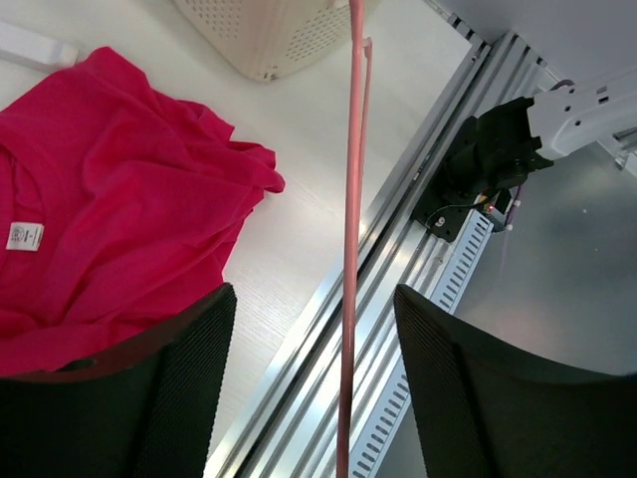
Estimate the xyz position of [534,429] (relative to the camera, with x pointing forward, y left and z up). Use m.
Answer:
(0.056, -0.032, -0.028)

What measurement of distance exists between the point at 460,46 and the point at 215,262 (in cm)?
51.6

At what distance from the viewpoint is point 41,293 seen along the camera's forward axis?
34.9 cm

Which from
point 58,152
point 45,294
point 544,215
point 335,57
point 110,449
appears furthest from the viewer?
point 544,215

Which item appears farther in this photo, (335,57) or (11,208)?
(335,57)

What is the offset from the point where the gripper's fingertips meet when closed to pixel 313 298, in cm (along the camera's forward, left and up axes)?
(30.4, 0.6, -4.6)

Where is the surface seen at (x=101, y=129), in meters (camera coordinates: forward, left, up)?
(0.390, 0.222, 0.114)

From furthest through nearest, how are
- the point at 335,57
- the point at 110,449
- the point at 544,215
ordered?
the point at 544,215
the point at 335,57
the point at 110,449

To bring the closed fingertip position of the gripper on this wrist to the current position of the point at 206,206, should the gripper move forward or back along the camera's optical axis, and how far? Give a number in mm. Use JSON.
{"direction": "forward", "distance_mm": 228}

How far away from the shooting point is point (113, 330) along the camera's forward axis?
339 mm

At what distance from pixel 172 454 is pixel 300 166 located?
41.9 centimetres

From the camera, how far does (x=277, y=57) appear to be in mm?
433

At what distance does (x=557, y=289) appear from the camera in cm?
57.8

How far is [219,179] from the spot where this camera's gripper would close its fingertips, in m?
0.266

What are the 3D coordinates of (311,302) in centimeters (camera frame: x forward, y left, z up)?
(45.2, 1.0, -6.9)

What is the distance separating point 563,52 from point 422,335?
0.740m

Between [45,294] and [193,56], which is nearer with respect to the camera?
[45,294]

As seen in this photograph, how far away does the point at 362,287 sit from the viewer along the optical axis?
476 mm

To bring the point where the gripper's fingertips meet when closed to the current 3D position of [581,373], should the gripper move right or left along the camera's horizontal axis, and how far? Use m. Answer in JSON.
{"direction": "right", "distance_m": 0.047}

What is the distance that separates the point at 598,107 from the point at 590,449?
1.370 ft

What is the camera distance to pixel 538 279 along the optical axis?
1.870 ft

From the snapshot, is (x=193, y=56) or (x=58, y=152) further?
(x=193, y=56)

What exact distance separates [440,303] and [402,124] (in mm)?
251

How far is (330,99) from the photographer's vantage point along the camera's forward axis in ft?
1.686

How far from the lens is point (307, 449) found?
16.47 inches

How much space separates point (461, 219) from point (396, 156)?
0.124 metres

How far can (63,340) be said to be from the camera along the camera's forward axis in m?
0.315
